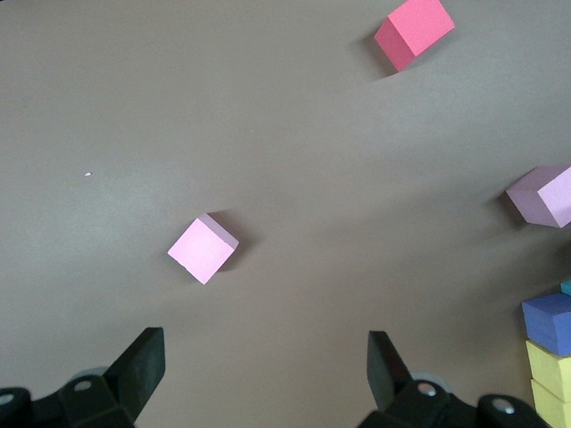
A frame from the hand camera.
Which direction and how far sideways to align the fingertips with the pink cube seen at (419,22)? right 0.168 metres
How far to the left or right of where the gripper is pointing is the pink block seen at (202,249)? left 0.097 metres
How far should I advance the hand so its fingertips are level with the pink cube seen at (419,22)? around 0.275 metres
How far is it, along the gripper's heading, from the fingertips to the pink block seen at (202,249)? around 0.270 metres
